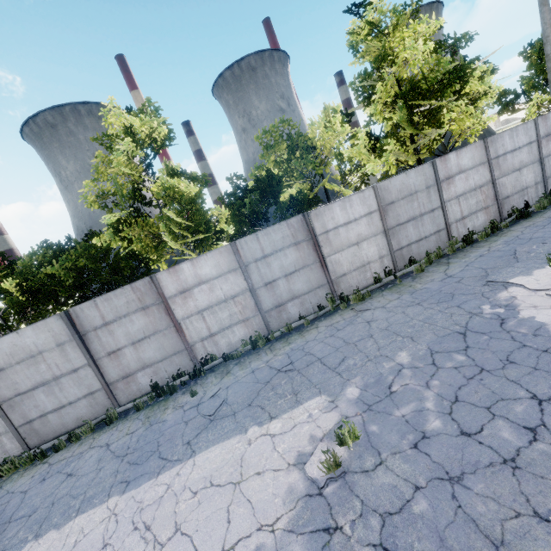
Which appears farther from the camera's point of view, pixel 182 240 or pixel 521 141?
pixel 521 141

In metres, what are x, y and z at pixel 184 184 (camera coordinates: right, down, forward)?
(-3.62, -3.62, 10.99)

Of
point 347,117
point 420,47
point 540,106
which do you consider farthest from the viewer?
point 540,106

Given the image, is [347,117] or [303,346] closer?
[303,346]

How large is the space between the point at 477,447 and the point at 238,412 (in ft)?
15.8

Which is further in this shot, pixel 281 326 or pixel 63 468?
pixel 281 326

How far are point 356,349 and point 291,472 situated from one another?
355cm

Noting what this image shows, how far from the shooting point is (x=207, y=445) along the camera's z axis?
6.07 meters

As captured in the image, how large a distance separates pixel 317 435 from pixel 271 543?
5.86 feet

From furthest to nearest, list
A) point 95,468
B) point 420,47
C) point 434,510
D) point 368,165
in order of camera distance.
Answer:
point 368,165, point 420,47, point 95,468, point 434,510

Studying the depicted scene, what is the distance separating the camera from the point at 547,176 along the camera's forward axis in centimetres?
1289

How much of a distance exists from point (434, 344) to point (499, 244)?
21.8 ft

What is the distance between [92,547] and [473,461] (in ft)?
20.8

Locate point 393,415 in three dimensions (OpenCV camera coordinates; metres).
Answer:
(2.14, 2.53, 4.98)

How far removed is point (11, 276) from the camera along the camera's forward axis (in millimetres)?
12039

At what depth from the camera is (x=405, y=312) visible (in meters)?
8.24

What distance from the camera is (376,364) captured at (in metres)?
6.48

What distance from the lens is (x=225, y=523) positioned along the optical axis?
4.29 m

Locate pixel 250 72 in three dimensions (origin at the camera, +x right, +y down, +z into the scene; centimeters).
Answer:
(-646, -5336, 7250)

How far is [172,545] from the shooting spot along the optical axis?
14.0 feet

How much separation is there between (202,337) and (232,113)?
281 ft

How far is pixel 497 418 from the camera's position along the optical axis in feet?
13.8

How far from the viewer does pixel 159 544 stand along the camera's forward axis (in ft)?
14.3
